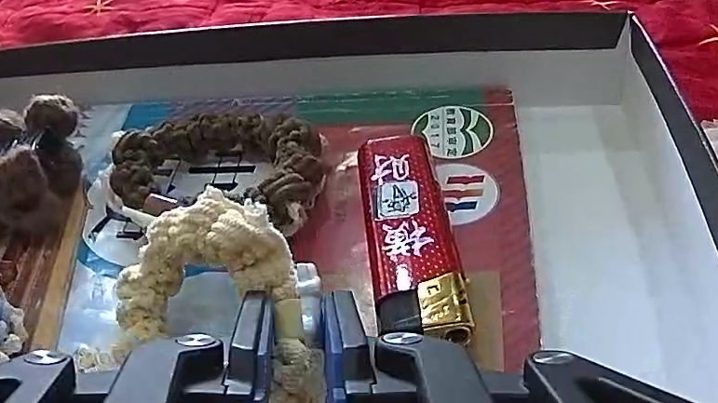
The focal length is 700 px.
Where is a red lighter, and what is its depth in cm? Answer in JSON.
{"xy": [421, 287], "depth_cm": 17.8}
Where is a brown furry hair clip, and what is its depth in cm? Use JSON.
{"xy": [17, 194], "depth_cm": 22.2}
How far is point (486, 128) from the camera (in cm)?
24.3
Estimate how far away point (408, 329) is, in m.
0.169
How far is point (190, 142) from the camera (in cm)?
24.3
